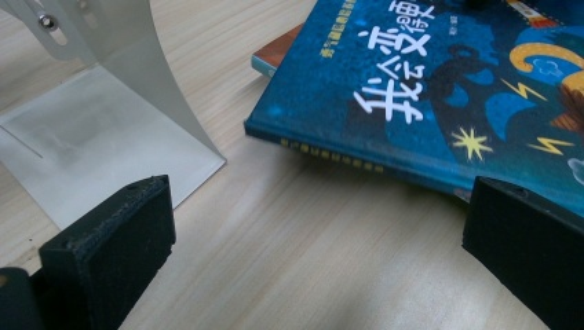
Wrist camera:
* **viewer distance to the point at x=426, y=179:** 13.1 centimeters
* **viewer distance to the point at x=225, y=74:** 22.1 centimeters
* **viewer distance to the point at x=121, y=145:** 18.2 centimeters
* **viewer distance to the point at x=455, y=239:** 15.5 centimeters
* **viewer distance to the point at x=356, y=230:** 15.7 centimeters
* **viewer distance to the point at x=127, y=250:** 6.4 centimeters
